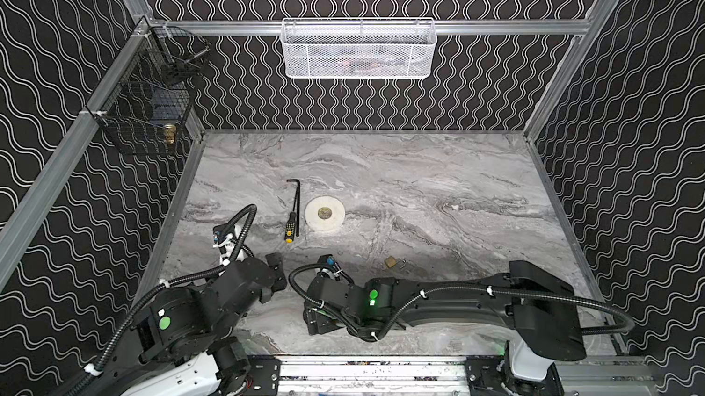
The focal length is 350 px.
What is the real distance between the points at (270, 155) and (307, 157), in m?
0.123
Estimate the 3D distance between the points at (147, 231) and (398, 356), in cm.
74.0
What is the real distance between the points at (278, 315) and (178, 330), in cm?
43.6
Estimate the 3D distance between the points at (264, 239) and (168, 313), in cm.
51.2
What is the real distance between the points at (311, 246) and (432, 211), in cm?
36.8
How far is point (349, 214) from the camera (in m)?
1.022
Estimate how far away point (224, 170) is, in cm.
112.2
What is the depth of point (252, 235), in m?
0.975
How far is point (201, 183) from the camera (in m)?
1.091
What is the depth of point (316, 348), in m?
0.797
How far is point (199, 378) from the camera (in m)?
0.611
